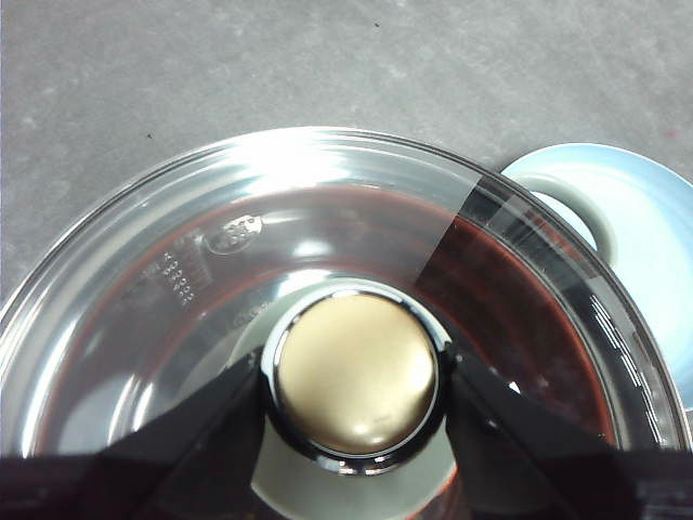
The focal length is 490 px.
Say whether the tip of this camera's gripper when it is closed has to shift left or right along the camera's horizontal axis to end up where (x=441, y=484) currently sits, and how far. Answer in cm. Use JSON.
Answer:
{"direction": "right", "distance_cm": 2.3}

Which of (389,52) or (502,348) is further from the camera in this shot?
(389,52)

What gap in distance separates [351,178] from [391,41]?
28.5 cm

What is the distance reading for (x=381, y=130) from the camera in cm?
40.5

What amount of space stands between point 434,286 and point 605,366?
0.081 meters

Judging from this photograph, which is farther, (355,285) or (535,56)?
(535,56)

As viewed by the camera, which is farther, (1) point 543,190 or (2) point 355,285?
(1) point 543,190

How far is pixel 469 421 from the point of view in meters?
0.101

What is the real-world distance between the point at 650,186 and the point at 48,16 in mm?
532

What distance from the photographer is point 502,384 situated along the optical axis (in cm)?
10.4

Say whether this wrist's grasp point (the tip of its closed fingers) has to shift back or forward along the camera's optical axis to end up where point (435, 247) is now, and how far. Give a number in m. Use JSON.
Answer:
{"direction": "forward", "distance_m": 0.102}

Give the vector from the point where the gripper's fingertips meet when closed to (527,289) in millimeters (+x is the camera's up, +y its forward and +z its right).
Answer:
(14, 84, 76)

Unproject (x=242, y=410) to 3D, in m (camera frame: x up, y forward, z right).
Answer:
(-0.030, 0.100, -0.023)

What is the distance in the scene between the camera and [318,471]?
0.392ft

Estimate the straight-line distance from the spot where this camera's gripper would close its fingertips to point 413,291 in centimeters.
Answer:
11.7

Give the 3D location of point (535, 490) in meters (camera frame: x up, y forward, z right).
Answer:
(-0.035, 0.075, 0.027)

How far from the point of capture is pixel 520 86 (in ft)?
1.463

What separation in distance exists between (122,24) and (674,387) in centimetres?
48.3

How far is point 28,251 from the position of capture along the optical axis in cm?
33.5

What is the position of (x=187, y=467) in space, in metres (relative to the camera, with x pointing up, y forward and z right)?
(-0.033, 0.078, -0.026)

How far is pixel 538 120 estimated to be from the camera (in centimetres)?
42.9

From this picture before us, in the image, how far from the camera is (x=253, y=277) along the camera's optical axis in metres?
0.240

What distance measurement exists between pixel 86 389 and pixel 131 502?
0.498 feet

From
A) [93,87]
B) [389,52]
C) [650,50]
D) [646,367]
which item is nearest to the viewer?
[646,367]

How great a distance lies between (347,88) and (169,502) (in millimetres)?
398

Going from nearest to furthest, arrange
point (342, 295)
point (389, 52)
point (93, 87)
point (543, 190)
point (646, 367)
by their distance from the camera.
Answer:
point (342, 295), point (646, 367), point (543, 190), point (93, 87), point (389, 52)

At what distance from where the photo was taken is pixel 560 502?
0.223 feet
